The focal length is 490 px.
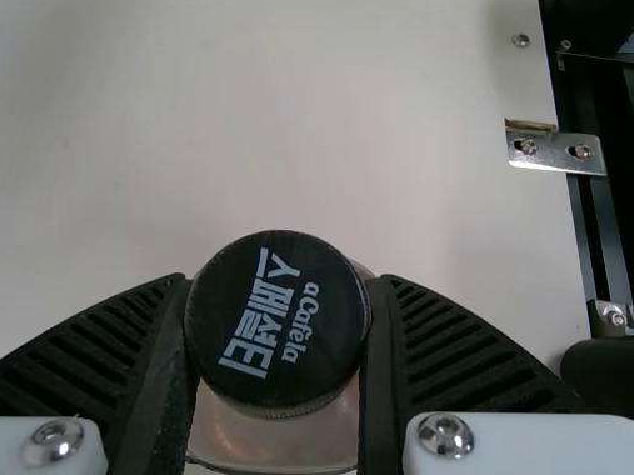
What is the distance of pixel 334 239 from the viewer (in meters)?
0.290

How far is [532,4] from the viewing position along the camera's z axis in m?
0.396

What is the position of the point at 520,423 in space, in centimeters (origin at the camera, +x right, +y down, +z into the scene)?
(2.9, 2.7, 6.9)

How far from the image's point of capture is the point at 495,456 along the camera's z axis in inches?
2.53

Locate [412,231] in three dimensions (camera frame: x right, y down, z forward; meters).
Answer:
(0.058, -0.003, 0.298)

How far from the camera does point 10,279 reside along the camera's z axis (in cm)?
25.9

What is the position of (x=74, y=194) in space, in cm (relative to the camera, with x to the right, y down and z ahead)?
(-14.2, -2.5, 28.3)

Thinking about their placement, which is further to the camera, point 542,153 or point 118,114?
point 542,153

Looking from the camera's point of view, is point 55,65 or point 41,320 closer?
point 41,320

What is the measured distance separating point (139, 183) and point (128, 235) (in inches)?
1.35

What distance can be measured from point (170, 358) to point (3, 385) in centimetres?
2.8

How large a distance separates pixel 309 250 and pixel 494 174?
0.245 m

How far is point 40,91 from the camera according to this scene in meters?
0.309

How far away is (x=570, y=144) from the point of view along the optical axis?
0.342 m

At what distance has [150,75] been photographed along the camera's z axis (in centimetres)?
32.4

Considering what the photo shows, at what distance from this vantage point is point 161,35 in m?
0.339

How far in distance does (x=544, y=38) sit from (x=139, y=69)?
30.6 cm

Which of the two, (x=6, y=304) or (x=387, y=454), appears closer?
(x=387, y=454)

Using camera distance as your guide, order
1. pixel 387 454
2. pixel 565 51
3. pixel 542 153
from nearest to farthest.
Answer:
1. pixel 387 454
2. pixel 542 153
3. pixel 565 51

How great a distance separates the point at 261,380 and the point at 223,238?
19.0 cm

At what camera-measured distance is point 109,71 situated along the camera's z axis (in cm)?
32.2

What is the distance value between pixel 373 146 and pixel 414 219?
5.7cm

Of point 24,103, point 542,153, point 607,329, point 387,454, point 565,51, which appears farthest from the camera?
point 565,51
